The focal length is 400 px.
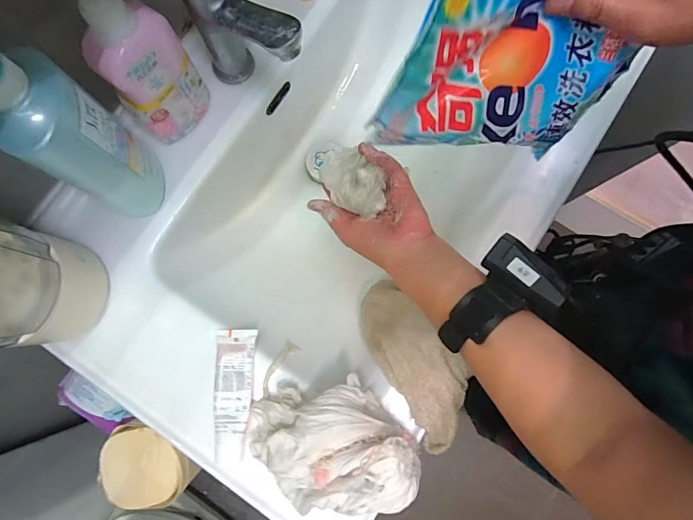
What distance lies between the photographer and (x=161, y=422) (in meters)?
0.44

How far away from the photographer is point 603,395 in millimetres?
290

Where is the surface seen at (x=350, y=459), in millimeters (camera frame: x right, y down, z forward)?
(3, 186, 378)

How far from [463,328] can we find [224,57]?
15.82 inches

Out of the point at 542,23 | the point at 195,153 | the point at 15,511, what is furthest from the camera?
the point at 15,511

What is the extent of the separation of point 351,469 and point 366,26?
0.59 meters

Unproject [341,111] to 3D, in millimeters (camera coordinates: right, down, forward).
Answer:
(-9, -250, 674)

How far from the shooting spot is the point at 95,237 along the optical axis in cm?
46.8

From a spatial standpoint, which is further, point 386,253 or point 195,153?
point 195,153

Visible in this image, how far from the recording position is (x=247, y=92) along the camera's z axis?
1.645 feet

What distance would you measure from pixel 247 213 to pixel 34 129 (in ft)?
1.04

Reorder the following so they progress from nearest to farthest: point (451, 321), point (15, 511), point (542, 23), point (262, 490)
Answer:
point (542, 23) < point (451, 321) < point (262, 490) < point (15, 511)

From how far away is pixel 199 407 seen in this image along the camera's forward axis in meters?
0.45

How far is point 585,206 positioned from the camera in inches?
48.27

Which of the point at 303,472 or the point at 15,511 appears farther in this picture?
the point at 15,511

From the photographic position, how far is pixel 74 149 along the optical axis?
0.33 meters

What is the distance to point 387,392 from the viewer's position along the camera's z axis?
46.3 centimetres

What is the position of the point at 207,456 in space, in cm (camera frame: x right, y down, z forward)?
(-15.0, 21.2, 43.3)

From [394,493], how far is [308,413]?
0.10m

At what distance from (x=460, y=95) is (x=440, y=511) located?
4.513 ft

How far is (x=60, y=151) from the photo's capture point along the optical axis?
31.9 cm

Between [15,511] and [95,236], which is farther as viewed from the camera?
[15,511]

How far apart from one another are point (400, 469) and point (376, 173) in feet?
0.92
